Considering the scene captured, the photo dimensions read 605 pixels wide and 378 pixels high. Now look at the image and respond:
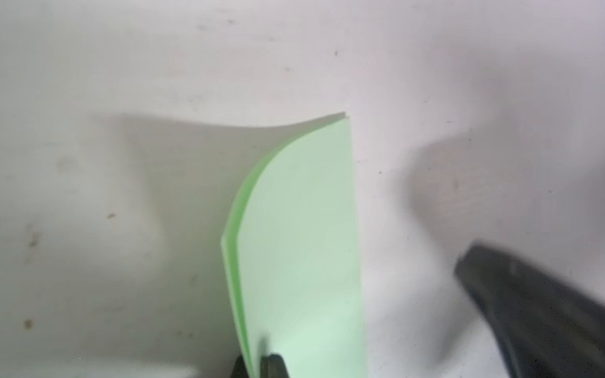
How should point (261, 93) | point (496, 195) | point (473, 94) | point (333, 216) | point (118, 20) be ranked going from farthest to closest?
point (496, 195) > point (473, 94) > point (333, 216) > point (261, 93) > point (118, 20)

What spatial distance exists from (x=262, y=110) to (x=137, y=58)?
29 millimetres

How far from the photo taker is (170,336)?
0.269 ft

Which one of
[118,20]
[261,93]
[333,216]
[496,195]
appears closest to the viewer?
[118,20]

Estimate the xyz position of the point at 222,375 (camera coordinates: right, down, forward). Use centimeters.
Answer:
(-2.2, 4.7, 9.5)

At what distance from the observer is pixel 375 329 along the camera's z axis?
13.0 centimetres

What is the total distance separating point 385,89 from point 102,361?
0.313 feet

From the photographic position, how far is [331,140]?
9.2cm

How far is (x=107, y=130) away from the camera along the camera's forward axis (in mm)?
60

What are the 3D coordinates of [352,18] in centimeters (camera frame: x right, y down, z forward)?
(1.2, -4.0, 8.7)

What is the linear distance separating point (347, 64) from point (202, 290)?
6.4 cm

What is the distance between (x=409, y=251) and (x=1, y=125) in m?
0.121

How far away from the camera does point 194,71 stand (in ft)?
0.219

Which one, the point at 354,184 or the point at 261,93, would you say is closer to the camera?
the point at 261,93

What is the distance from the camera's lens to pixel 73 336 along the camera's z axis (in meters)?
0.068

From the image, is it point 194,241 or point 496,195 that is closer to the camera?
point 194,241

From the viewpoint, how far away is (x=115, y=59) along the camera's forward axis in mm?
58

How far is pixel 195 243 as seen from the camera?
0.259 feet

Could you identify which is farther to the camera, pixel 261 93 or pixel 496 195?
pixel 496 195

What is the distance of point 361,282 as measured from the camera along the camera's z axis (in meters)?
0.118

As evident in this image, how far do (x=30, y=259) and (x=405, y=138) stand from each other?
0.100 metres

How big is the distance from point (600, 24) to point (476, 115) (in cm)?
10.7

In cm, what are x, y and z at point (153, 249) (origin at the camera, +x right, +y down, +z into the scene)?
(-3.3, 1.2, 7.3)
